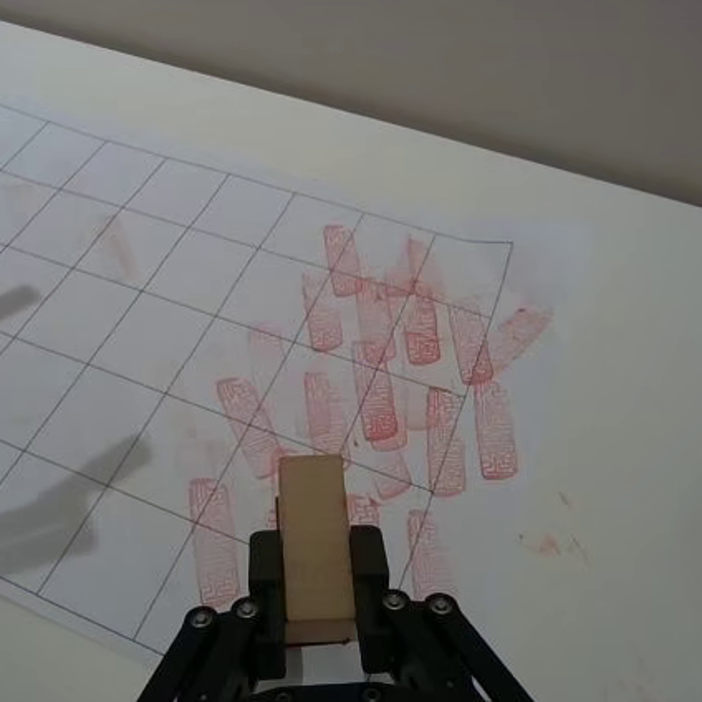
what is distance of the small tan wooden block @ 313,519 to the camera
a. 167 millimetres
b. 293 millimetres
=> a.
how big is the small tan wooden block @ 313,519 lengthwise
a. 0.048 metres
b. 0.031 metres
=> a.
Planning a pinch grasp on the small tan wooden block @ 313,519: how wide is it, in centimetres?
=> 1.6 centimetres
